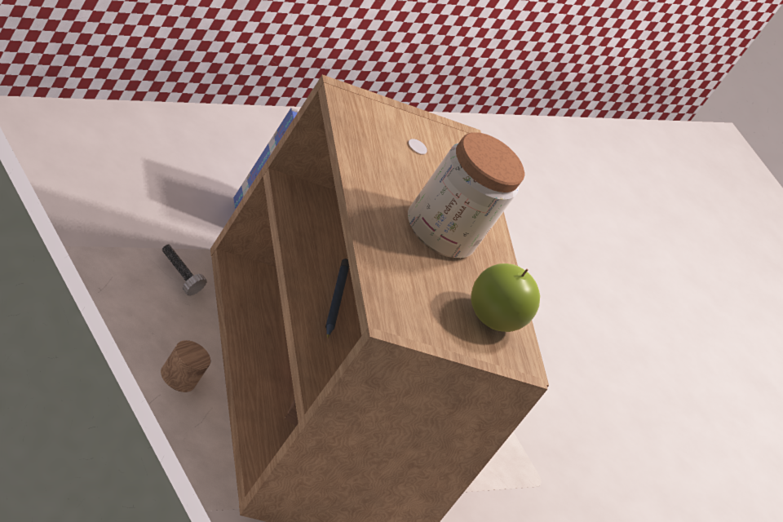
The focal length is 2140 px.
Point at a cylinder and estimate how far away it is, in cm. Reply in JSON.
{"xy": [185, 366], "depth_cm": 236.4}
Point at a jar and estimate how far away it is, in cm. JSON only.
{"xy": [466, 195], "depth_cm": 224.8}
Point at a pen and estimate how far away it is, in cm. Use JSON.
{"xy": [337, 297], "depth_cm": 237.7}
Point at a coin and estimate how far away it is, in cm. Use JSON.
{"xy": [417, 147], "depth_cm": 242.6}
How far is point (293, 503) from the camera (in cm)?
229.5
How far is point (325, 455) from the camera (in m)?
2.249
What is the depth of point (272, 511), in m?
2.300
